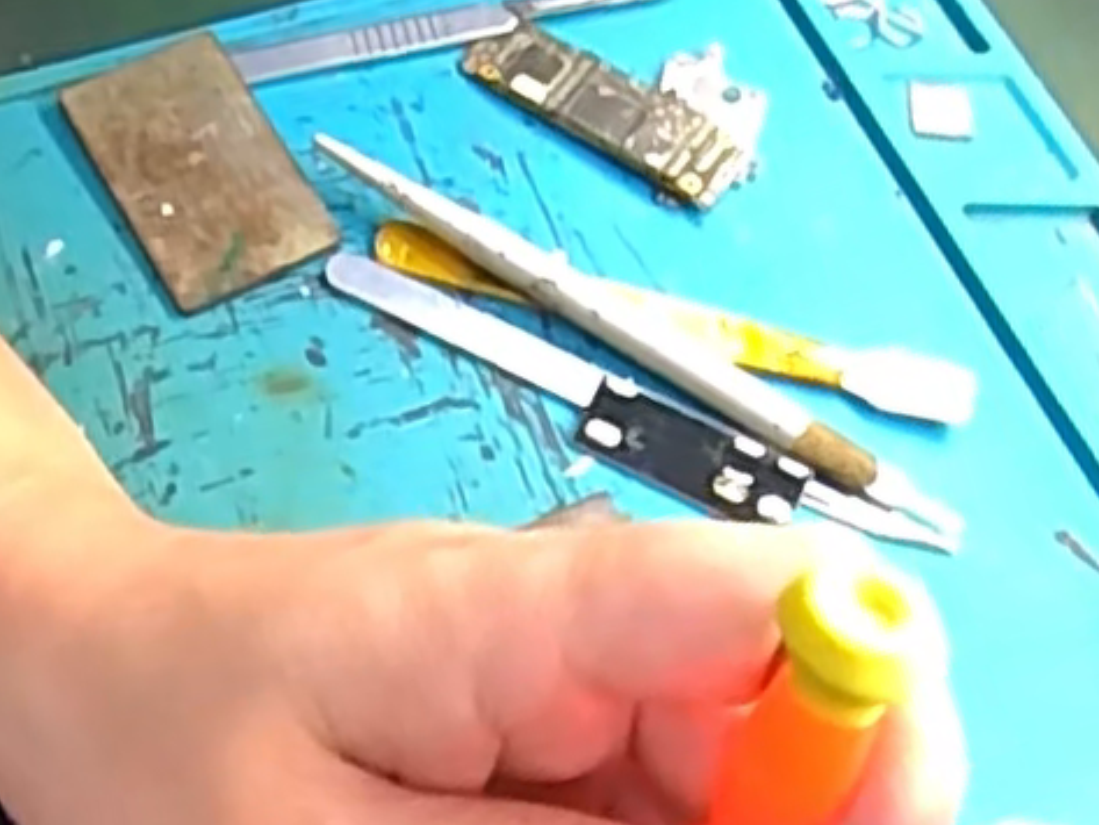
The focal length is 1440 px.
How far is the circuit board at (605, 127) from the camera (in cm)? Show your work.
Edges: (490, 38), (731, 185)
Real size across the view: about 6.2 cm
Size in the image = sqrt((731 - 490)^2 + (185 - 38)^2) = 282 px
Depth = focal length * real size / size in the image = 1440 * 6.2 / 282 = 31.7 cm
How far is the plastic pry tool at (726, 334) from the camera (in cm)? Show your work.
Edges: (372, 249), (973, 404)
Real size across the view: about 12.5 cm
Size in the image = sqrt((973 - 372)^2 + (404 - 249)^2) = 621 px
Depth = focal length * real size / size in the image = 1440 * 12.5 / 621 = 29.0 cm
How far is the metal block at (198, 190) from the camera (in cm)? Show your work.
Edges: (134, 58), (264, 284)
Real size across the view: about 5.4 cm
Size in the image = sqrt((264 - 134)^2 + (284 - 58)^2) = 261 px
Depth = focal length * real size / size in the image = 1440 * 5.4 / 261 = 29.8 cm
